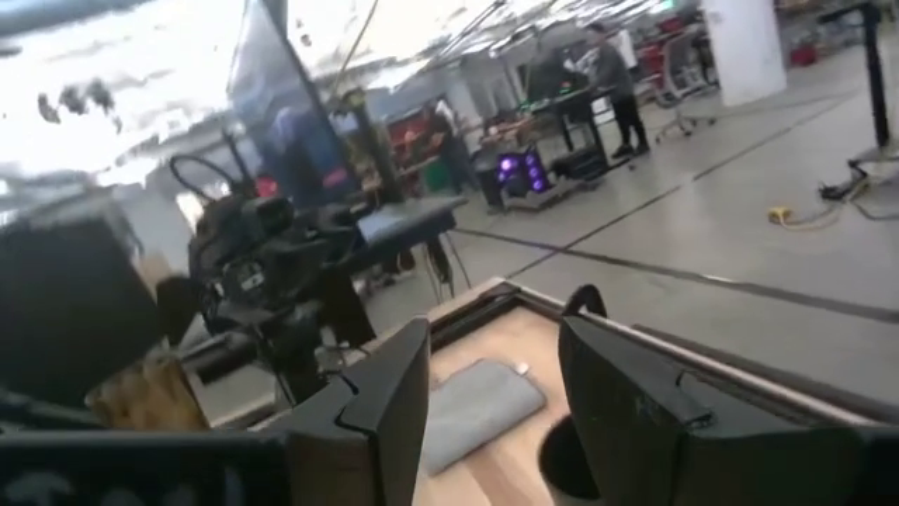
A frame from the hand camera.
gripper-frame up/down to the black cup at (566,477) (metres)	down 0.160
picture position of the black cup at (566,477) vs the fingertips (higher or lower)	lower
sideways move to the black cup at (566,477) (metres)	right 0.057
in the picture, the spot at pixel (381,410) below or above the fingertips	below
